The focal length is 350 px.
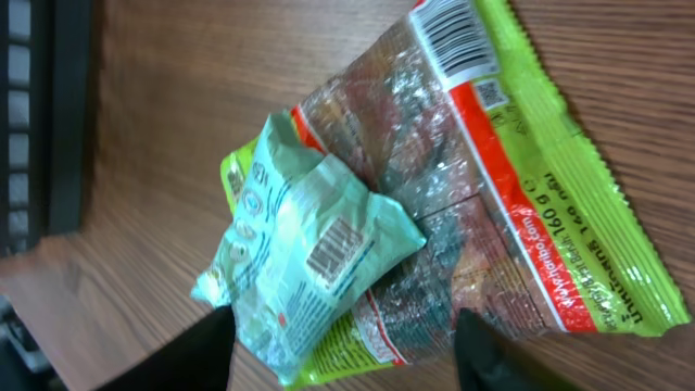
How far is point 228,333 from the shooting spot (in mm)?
89

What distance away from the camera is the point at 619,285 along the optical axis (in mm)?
111

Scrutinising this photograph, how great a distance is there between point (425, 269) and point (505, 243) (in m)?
0.031

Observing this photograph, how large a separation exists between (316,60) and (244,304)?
132mm

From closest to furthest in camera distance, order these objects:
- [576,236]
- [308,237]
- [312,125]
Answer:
[576,236] → [308,237] → [312,125]

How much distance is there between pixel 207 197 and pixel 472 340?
210mm

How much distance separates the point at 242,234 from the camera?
179mm

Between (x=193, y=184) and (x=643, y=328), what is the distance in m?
0.253

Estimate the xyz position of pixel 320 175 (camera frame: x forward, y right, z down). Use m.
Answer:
(0.142, -0.009, -0.008)

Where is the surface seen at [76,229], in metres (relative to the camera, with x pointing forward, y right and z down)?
(0.376, -0.289, 0.038)

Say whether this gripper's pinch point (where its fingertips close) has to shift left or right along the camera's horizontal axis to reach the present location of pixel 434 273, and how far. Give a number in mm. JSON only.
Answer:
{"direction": "right", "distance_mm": 34}

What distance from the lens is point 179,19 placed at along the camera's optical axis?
24.7cm

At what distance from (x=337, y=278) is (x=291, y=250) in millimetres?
23

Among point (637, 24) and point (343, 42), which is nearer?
point (637, 24)

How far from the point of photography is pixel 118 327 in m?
0.344

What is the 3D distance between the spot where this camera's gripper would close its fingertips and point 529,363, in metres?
0.046

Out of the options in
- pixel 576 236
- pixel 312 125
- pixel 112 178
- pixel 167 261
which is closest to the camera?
pixel 576 236

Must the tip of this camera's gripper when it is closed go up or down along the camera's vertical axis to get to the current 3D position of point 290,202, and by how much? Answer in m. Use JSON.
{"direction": "up", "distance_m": 0.032}

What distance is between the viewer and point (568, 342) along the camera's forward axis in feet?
0.430

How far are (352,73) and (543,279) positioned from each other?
10.6 centimetres

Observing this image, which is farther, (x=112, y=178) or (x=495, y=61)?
(x=112, y=178)

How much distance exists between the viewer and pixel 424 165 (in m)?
0.130

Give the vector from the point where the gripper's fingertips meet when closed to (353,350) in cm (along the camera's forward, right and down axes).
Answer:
(7.0, 0.5, 3.8)

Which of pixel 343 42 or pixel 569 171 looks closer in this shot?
pixel 569 171

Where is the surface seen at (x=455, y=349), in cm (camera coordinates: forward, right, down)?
(9.3, 3.0, 4.1)

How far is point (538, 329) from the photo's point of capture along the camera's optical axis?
11.9 centimetres

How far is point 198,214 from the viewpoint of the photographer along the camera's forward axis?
25.4 centimetres
